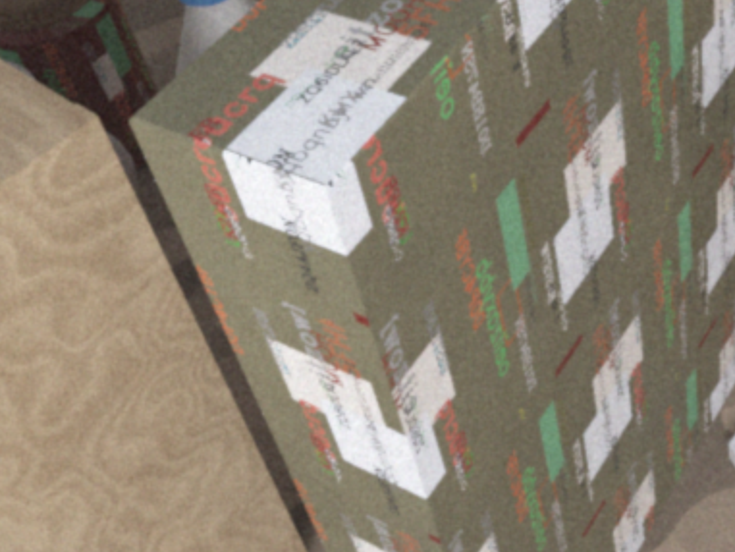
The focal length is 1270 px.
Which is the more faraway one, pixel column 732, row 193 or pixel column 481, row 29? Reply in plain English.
It's pixel column 732, row 193.
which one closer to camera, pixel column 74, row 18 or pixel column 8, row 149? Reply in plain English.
That's pixel column 8, row 149.
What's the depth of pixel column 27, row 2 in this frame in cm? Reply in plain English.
Pixel column 27, row 2 sits about 67.3 centimetres away.
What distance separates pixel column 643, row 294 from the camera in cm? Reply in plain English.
43.5 centimetres from the camera.
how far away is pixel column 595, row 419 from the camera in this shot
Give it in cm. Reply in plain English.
Pixel column 595, row 419 sits about 43.5 centimetres away.
